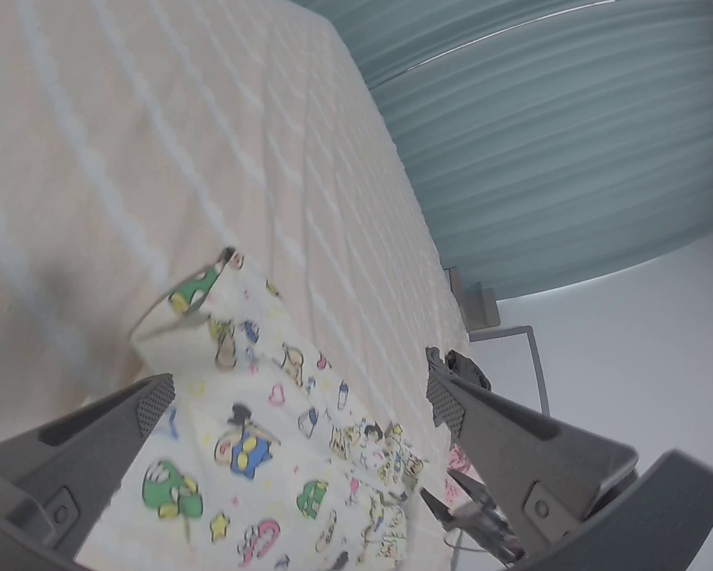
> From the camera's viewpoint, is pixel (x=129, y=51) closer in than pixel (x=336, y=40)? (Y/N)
Y
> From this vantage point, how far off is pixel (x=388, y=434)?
467 millimeters
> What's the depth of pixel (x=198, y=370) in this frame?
156 millimeters
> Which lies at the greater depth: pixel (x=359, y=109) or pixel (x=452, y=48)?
pixel (x=452, y=48)
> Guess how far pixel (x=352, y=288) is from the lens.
434 millimeters
